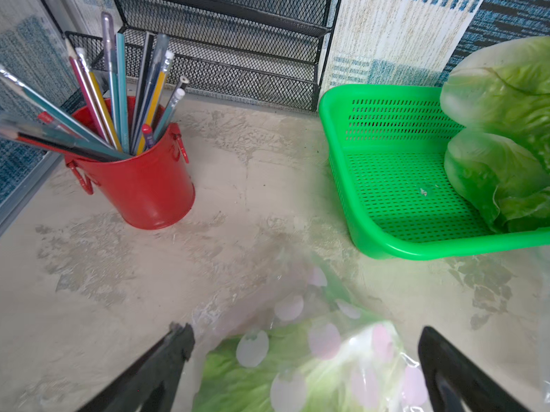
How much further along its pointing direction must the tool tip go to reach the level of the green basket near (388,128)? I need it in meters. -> 0.356 m
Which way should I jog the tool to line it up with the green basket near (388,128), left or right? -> right
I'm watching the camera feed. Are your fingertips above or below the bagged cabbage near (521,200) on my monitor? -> below
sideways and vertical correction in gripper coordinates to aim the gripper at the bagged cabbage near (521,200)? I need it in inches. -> 11.1 in to the right; 1.8 in down
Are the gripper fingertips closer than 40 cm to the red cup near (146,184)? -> yes
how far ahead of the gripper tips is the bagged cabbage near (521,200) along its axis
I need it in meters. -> 0.212 m
